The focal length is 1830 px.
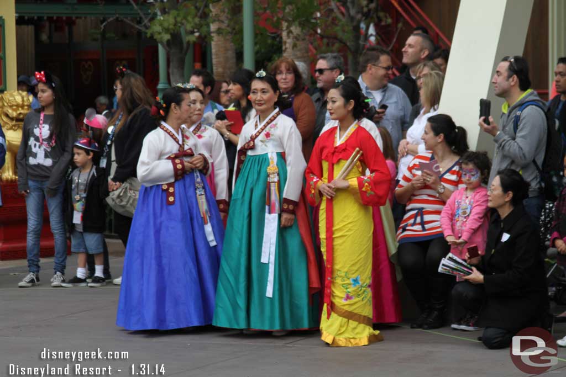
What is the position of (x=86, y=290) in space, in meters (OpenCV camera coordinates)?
(-1.94, 1.00, 18.03)

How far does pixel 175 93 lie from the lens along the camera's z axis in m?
14.6

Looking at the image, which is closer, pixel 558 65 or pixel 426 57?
pixel 558 65

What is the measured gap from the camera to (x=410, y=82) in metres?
19.0

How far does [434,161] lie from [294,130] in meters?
1.16

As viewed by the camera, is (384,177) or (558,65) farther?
(558,65)

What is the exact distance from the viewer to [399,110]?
1684 cm

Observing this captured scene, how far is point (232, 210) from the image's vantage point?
14.1m

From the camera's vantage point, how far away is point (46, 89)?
59.4 feet

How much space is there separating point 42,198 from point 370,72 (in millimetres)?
3742

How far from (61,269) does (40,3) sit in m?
26.7

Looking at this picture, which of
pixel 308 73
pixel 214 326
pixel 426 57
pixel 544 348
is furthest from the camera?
pixel 308 73

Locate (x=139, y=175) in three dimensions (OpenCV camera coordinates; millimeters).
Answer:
(-1126, -99, 14292)

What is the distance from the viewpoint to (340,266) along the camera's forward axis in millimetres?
13275

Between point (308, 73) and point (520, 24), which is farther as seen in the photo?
point (308, 73)

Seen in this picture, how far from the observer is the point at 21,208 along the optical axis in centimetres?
2181

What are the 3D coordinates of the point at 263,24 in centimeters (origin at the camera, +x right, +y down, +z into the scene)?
(-37, -309, 3442)

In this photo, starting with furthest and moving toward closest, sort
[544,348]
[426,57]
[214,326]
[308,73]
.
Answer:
1. [308,73]
2. [426,57]
3. [214,326]
4. [544,348]

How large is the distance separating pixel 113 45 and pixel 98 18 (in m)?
1.00

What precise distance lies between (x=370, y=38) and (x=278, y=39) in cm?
172

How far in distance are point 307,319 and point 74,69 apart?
3787 cm

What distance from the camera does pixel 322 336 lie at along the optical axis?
13146 millimetres

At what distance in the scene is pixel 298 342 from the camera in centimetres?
1343
